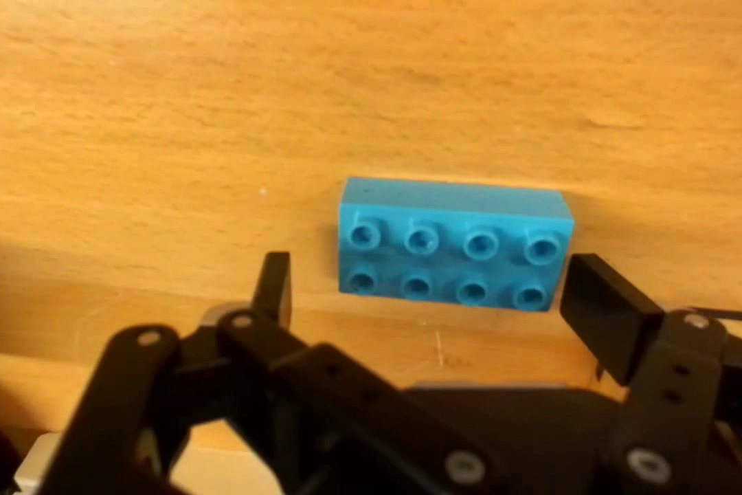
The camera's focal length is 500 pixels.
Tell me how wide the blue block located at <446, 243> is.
About 38 mm across.
